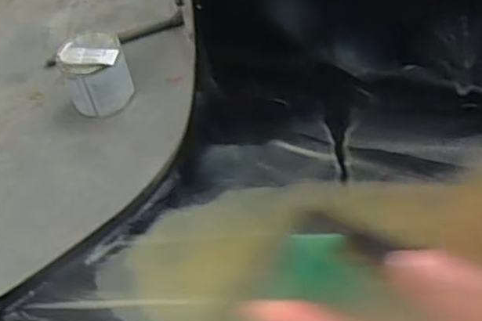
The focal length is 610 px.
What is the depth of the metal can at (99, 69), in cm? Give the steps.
Endpoints: (79, 34), (113, 115)
True size: about 22.6 cm
Size in pixels = sqrt((113 - 79)^2 + (115 - 34)^2) = 88 px
Distance from the camera = focal length * true size / size in pixels = 610 * 22.6 / 88 = 156.7 cm
